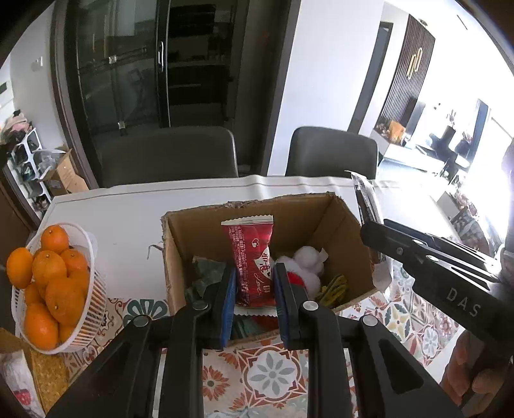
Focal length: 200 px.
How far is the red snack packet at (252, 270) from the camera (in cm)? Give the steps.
Physical span ≈ 5.5 cm
Opposite edges: (246, 217), (256, 306)
Span in pixels = √((256 − 246)² + (306 − 217)²) = 90 px
Distance from the camera = focal length × physical span ÷ span in pixels = 200 × 5.5 ÷ 90 = 12.2 cm
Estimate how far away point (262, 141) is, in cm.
141.0
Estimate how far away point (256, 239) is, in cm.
11.8
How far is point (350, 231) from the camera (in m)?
0.25
